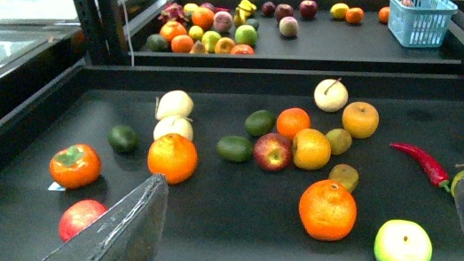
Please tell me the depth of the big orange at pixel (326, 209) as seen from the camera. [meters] 0.561 m
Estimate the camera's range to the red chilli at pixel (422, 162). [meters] 0.761 m
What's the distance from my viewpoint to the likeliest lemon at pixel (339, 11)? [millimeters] 1816 mm
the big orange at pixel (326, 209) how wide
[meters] 0.096 m
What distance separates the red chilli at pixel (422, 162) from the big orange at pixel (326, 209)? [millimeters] 311 mm
